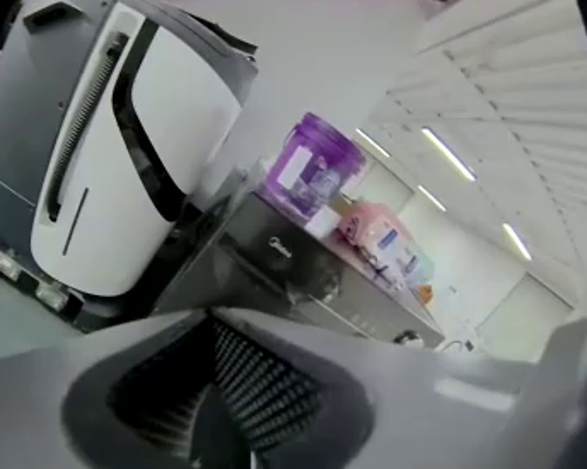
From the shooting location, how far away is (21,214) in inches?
16.94

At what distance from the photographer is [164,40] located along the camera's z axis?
38.2cm

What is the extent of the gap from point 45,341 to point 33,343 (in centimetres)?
4.3

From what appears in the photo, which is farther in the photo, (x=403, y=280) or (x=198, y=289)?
(x=403, y=280)

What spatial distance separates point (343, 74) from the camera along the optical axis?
5.291 ft

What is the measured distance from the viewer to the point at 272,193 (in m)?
0.523

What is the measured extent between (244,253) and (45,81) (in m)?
0.589

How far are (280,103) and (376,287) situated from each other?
149.2 cm

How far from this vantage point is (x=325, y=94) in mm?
1651

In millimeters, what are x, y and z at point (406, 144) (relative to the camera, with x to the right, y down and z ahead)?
(2359, -1707, 5137)

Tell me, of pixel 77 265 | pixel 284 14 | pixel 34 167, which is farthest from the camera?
pixel 284 14

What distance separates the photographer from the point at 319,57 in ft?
5.037

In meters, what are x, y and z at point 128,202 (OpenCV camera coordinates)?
(-0.390, -0.069, 0.527)

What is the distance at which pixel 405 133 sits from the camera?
4.712 m

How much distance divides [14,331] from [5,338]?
39mm

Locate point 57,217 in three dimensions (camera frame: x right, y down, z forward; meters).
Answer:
(-0.591, -0.020, 0.472)

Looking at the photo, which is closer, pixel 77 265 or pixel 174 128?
pixel 174 128

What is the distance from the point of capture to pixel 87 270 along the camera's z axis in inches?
22.75

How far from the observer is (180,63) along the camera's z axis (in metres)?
0.422

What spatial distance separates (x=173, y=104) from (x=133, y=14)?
0.219 m

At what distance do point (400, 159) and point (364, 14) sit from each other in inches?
194.90

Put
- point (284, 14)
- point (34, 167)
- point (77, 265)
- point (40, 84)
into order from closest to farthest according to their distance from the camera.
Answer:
point (40, 84), point (34, 167), point (77, 265), point (284, 14)
